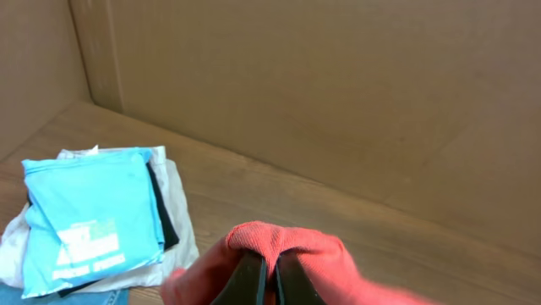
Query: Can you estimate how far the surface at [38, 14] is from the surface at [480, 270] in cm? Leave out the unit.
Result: 126.7
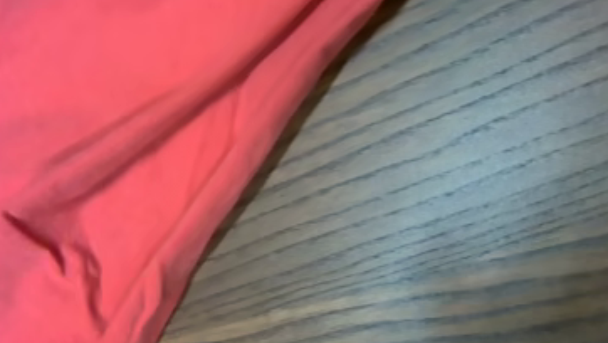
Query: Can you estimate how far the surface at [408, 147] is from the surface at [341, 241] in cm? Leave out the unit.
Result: 4.9
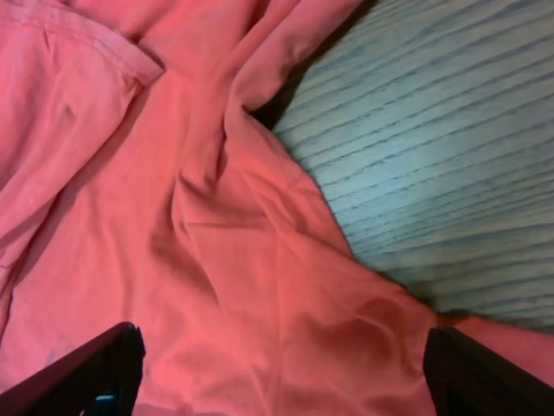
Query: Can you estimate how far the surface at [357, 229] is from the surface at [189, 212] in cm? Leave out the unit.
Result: 10.5
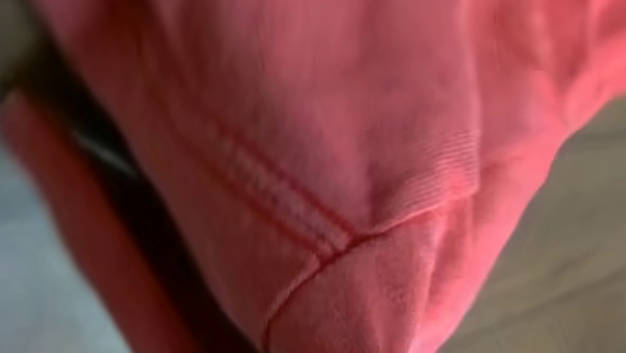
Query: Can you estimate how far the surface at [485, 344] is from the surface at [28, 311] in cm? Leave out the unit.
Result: 25.0
